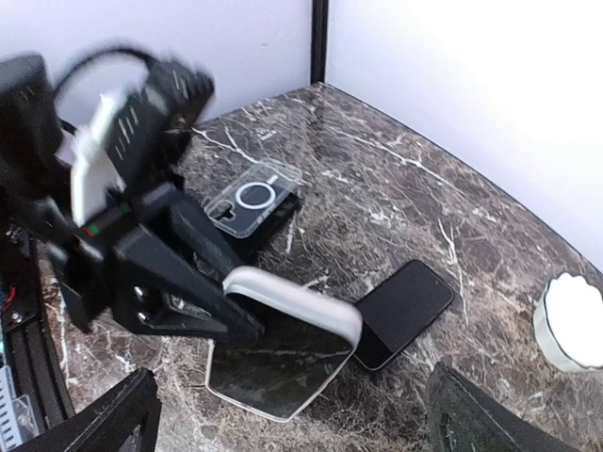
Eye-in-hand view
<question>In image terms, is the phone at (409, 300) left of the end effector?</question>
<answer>No</answer>
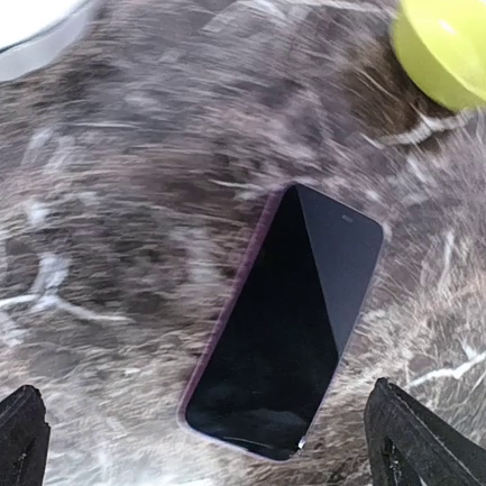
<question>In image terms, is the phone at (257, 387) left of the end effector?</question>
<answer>No</answer>
